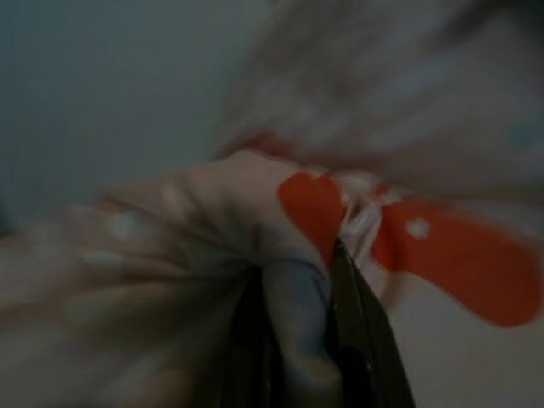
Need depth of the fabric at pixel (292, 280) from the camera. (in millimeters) Approx. 70 mm.
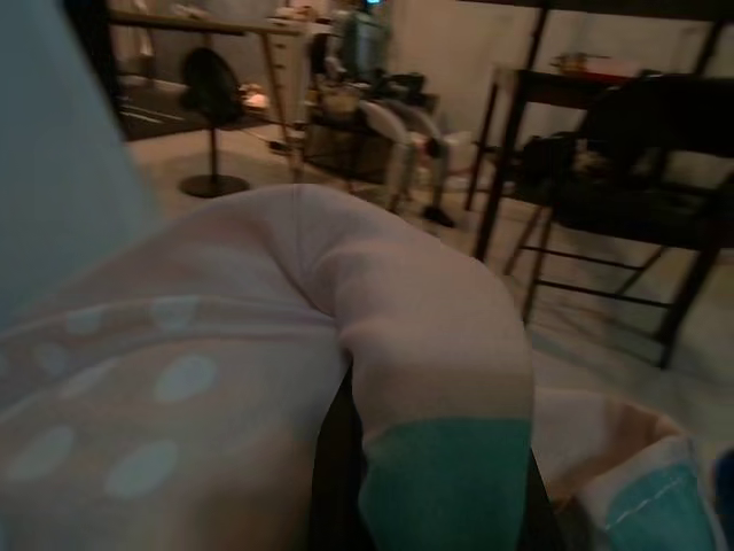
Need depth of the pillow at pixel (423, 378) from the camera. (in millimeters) Approx. 63 mm.
